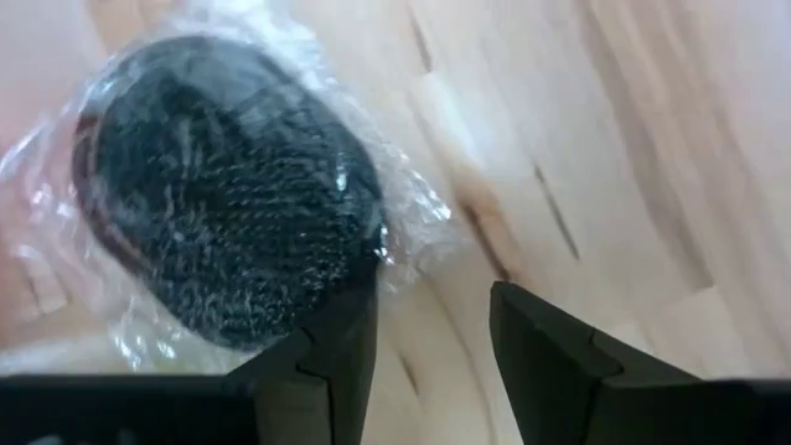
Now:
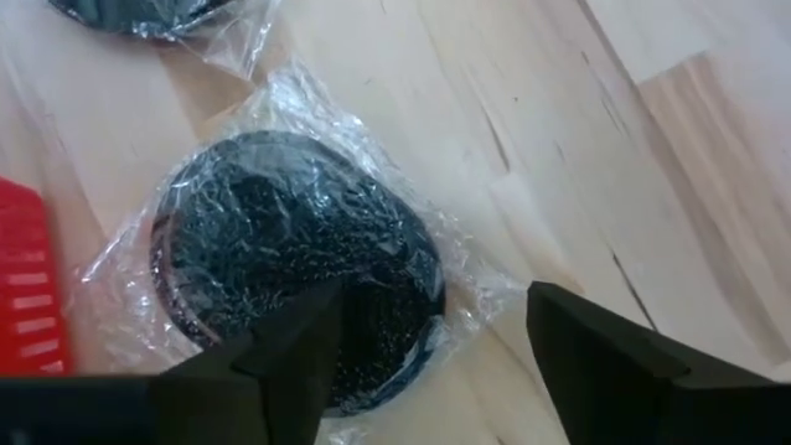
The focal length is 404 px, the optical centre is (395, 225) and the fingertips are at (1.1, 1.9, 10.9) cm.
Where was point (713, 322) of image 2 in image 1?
[636, 246]
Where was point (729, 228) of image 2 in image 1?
[664, 143]
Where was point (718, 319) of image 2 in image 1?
[642, 242]
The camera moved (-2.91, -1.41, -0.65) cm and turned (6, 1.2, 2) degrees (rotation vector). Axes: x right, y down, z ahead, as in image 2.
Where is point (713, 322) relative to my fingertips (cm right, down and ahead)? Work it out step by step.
Same point in image 1: (636, 246)
Lens distortion: small
Without the rotation = (636, 246) rotated by (-6, -1.2, -2) degrees = (628, 280)
Shift in x = 628 − 713 = -85 px
Pixels from centre = 628 − 395 = 233 px
Depth = (focal length × move right − pixels from centre × move ahead) ÷ shift = (404 × (-2.91) − 233 × (-0.65)) ÷ (-85) = (-1175.64 − (-151.45)) ÷ (-85) = -1024.19 ÷ (-85) = 12.0 cm
Right of the camera ≈ 9.6 cm
Down from the camera ≈ 3.0 cm
Offset = (right, down, depth) − fingertips = (9.6, 3.0, 12.0) − (1.1, 1.9, 10.9) = (8.5, 1.1, 1.1) cm
Between the fingers? no
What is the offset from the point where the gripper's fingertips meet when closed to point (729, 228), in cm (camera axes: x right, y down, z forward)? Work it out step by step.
Same point in image 1: (664, 143)
Lens distortion: small
Without the rotation = (664, 143) rotated by (-6, -1.2, -2) degrees = (645, 178)
Shift in x = 645 − 729 = -84 px
Pixels from centre = 645 − 395 = 250 px
Depth = (focal length × move right − pixels from centre × move ahead) ÷ shift = (404 × (-2.91) − 250 × (-0.65)) ÷ (-84) = (-1175.64 − (-162.5)) ÷ (-84) = -1013.14 ÷ (-84) = 12.1 cm
Right of the camera = (x − centre x) × depth ÷ focal length = (729 − 395) × 12.1 ÷ 404 = 10.0 cm
Down from the camera = (y − centre y) × depth ÷ focal length = (228 − 225) × 12.1 ÷ 404 = 0.1 cm
Offset = (right, down, depth) − fingertips = (10.0, 0.1, 12.1) − (1.1, 1.9, 10.9) = (8.9, -1.8, 1.2) cm
Between the fingers? no
